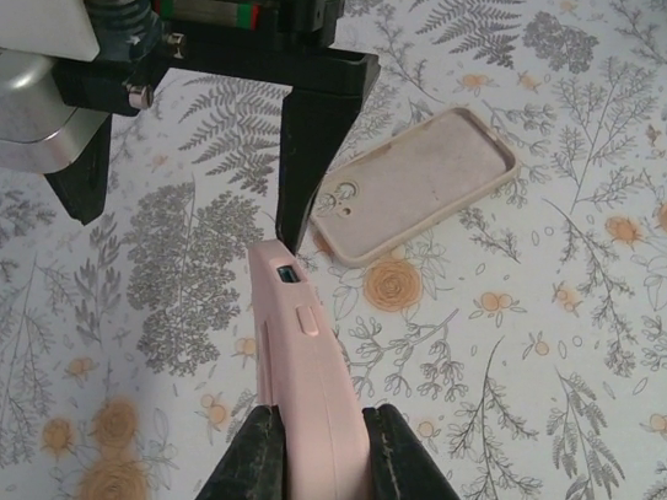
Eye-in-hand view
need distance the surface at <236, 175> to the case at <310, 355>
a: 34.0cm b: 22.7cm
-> a: 34.0cm
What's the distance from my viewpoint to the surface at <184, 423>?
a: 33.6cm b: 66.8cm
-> a: 33.6cm
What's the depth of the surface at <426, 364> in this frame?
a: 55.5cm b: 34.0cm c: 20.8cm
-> b: 34.0cm
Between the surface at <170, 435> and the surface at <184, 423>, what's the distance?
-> 1.1cm
